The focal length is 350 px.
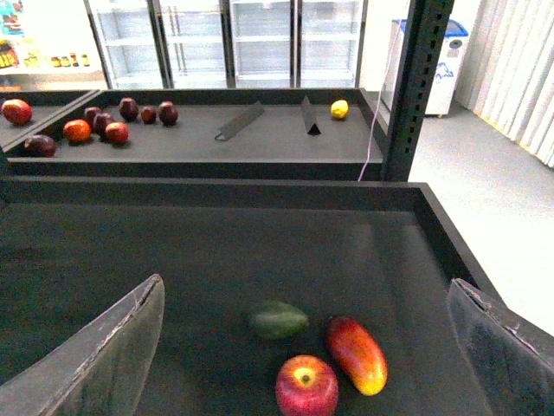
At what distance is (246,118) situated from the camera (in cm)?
137.1

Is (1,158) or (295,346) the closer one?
(295,346)

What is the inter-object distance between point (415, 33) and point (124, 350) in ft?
2.526

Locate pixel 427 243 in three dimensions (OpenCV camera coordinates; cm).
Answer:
(32.3, 6.6, 73.9)

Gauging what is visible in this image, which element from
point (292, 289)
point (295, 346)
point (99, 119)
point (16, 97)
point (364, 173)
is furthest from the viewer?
point (16, 97)

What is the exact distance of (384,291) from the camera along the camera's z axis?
631 mm

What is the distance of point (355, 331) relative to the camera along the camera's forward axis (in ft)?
1.628

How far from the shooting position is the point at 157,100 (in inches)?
61.06

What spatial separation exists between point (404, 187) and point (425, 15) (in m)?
0.357

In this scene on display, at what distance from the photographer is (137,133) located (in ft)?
4.206

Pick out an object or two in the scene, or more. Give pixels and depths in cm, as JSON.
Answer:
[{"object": "apple", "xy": [305, 386], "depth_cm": 42.2}, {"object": "steel post", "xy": [415, 86], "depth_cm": 70.8}]

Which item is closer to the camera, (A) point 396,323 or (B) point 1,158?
(A) point 396,323

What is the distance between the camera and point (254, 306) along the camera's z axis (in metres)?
0.549

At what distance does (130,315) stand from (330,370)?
41.7 centimetres

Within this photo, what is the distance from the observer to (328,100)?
4.980 feet

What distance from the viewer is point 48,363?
0.065 metres

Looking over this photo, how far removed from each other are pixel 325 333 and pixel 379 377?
10.3 cm

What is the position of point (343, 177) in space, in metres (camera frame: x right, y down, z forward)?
(0.175, -0.093, 0.916)
